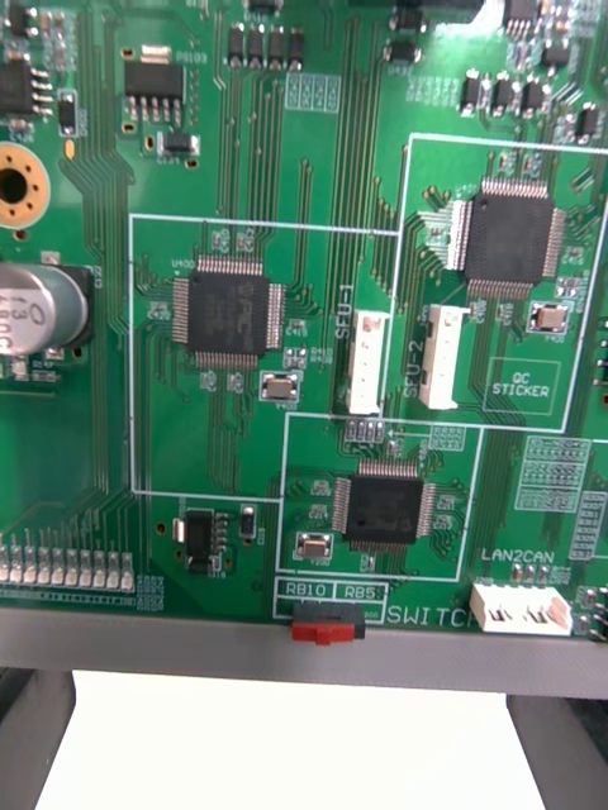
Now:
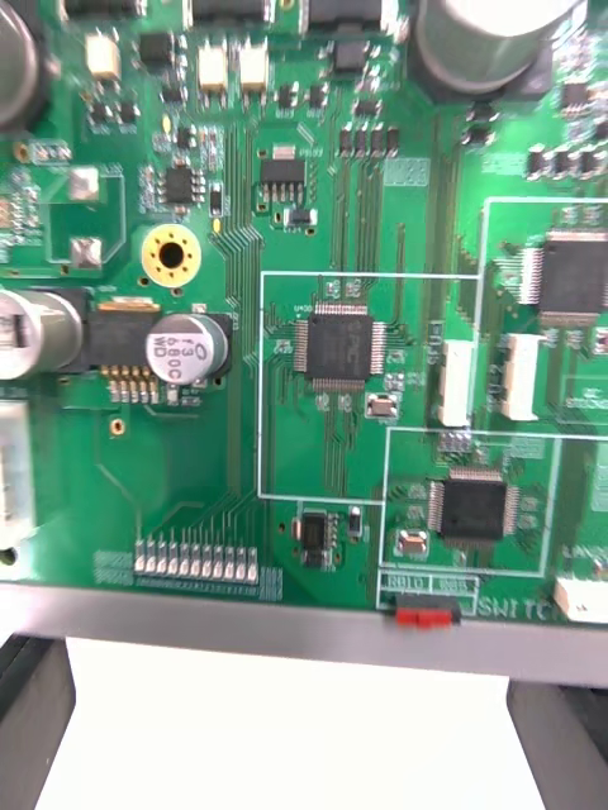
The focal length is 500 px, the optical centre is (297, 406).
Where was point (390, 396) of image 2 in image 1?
[290, 376]
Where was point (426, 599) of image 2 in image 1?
[328, 608]
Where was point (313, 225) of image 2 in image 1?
[195, 156]
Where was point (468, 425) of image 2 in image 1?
[379, 412]
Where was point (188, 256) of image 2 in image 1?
[33, 188]
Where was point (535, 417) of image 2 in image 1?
[456, 404]
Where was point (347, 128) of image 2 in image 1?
[239, 26]
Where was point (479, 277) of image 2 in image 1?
[398, 234]
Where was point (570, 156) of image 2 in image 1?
[512, 86]
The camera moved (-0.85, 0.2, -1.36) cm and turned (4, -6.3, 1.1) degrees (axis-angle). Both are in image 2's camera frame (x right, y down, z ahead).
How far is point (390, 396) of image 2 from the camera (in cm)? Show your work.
Same point in image 1: (290, 376)
Lens distortion: small
With the camera's turn undone = (290, 376) rotated by (-4, 6.3, -1.1) degrees = (345, 411)
Parallax in x = 345 − 390 = -45 px
Pixels from centre = 345 − 297 = 48 px
Depth = (focal length × move right − pixels from centre × move ahead) / parallax = (500 × (-0.85) − 48 × (-1.36)) / (-45) = (-425 − (-65.28)) / (-45) = -359.72 / (-45) = 8.0 cm
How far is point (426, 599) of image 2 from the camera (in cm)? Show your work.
Same point in image 1: (328, 608)
Lens distortion: small
With the camera's turn undone = (328, 608) rotated by (-4, 6.3, -1.1) degrees = (390, 652)
Parallax in y = 652 − 599 = 53 px
Pixels from centre = 652 − 406 = 246 px
Depth = (focal length × move down − pixels from centre × move ahead) / parallax = (500 × 0.2 − 246 × (-1.36)) / 53 = (100 − (-334.56)) / 53 = 434.56 / 53 = 8.2 cm
